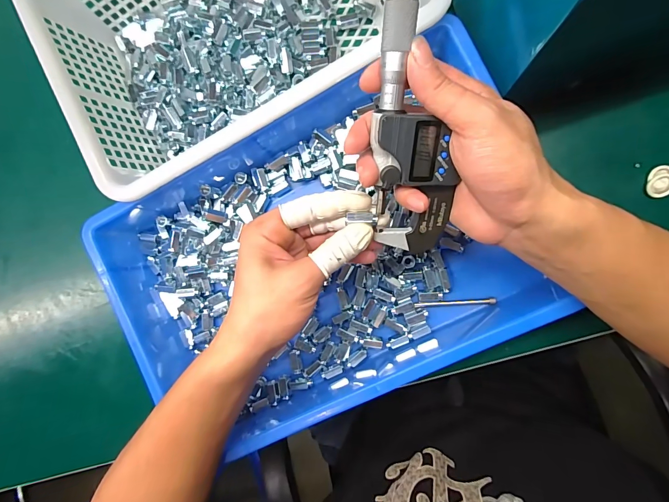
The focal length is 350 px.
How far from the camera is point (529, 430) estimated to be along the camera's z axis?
0.358 m

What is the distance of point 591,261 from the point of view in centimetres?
20.7

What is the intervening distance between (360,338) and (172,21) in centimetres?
36.1

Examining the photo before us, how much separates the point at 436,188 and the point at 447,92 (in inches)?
2.42

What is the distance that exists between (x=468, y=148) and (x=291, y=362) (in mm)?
250

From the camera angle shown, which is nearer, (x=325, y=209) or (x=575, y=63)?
(x=325, y=209)

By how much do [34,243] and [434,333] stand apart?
17.91 inches

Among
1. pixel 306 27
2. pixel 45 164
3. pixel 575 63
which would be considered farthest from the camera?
pixel 45 164

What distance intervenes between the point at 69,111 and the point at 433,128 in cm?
29.6

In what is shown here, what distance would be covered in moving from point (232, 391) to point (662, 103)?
421 mm

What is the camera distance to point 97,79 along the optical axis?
0.329m

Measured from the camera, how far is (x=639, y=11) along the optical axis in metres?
0.281

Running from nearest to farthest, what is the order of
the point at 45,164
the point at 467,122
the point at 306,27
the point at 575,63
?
the point at 467,122 → the point at 575,63 → the point at 306,27 → the point at 45,164

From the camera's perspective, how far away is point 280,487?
19.61 inches

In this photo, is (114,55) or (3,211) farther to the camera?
(3,211)

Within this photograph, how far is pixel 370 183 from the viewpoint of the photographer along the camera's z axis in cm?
21.7

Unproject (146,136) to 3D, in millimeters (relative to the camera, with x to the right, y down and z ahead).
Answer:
(-191, -116, 350)

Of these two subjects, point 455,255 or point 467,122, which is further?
point 455,255

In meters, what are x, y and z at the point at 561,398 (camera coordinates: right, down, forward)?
(0.258, 0.168, 0.408)

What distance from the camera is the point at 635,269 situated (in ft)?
0.658

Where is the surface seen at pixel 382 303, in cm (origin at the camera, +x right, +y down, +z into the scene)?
(4.5, 4.9, 33.0)

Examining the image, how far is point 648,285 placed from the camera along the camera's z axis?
0.667ft

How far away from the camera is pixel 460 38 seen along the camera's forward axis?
270 millimetres
